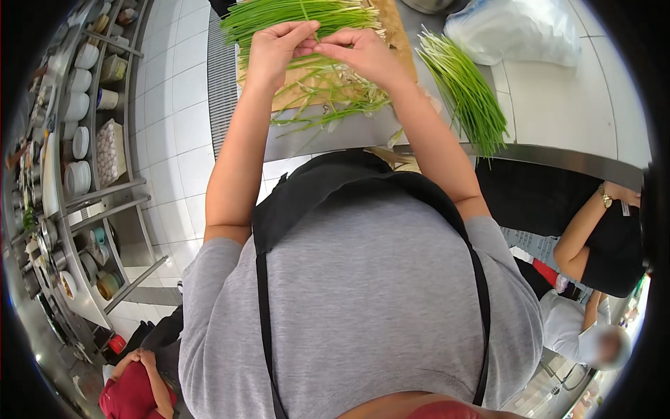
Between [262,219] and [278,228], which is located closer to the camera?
[278,228]

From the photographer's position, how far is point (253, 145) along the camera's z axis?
24.3 cm

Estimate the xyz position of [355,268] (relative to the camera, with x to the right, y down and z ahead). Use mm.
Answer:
(20, 43, 171)

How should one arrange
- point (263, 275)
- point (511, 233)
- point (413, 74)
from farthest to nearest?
point (511, 233)
point (413, 74)
point (263, 275)

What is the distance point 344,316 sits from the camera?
5.63 inches

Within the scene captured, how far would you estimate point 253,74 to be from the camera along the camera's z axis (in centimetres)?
19.6

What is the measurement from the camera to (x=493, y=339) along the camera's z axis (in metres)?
0.111

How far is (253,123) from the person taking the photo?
0.227 meters

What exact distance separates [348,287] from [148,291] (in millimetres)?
2393

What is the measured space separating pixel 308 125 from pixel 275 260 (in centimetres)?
28.0

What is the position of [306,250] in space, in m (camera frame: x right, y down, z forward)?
(-0.021, 0.030, 0.180)

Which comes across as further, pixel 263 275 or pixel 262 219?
pixel 262 219

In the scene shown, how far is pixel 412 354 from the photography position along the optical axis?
115 mm

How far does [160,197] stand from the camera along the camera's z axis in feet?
3.926

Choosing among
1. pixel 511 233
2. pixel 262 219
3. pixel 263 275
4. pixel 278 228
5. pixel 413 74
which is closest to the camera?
pixel 263 275

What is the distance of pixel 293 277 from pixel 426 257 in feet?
0.368

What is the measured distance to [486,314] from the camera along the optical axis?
12.1 cm

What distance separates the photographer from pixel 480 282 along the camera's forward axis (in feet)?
0.467

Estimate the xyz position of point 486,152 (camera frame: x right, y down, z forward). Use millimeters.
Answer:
(370, -149, 396)

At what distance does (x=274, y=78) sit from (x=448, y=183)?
258 millimetres

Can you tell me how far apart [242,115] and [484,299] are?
30.7cm

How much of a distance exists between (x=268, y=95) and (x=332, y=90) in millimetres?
172

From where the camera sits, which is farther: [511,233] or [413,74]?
[511,233]
